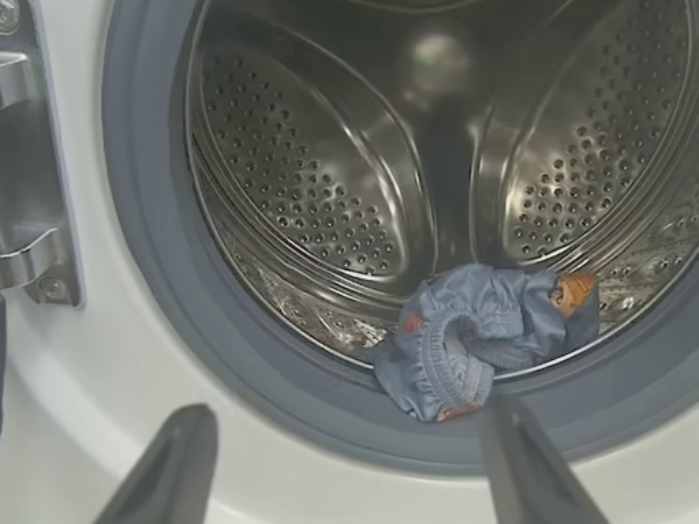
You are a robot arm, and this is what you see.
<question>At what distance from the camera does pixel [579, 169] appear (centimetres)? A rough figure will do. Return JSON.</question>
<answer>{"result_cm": 64}</answer>
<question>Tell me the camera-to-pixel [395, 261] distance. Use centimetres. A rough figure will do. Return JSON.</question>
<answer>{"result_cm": 65}</answer>
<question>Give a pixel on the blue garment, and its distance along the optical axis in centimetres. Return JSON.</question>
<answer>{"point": [478, 335], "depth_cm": 41}</answer>
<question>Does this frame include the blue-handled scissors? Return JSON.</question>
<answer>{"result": false}</answer>
